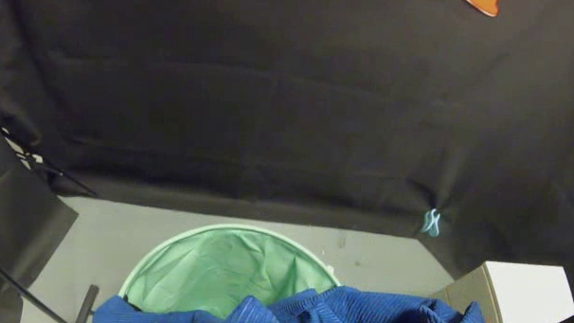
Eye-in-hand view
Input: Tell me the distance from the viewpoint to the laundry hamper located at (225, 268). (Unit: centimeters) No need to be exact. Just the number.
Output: 52
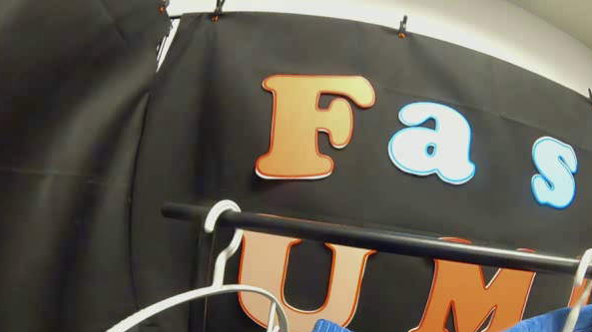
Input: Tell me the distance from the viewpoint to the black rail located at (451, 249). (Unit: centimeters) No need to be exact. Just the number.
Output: 21
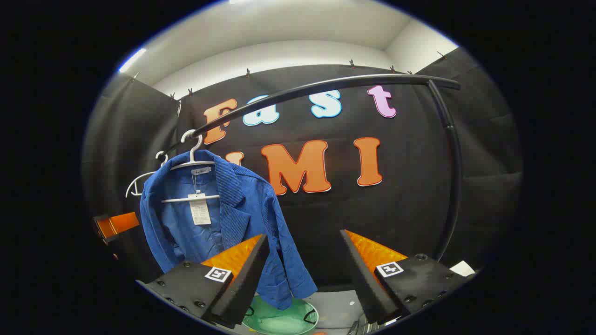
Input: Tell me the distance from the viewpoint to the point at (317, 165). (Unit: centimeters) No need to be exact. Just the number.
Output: 84
